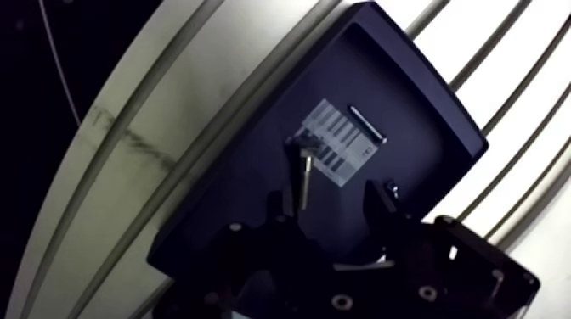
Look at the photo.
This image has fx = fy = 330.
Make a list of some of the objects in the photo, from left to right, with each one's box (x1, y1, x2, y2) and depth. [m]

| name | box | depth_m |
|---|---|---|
| dark blue tray | [149, 3, 488, 278] | 0.179 |
| white printed label | [296, 98, 378, 187] | 0.201 |
| silver metal bolt | [299, 149, 314, 210] | 0.191 |
| silver metal bolt | [348, 105, 387, 144] | 0.194 |

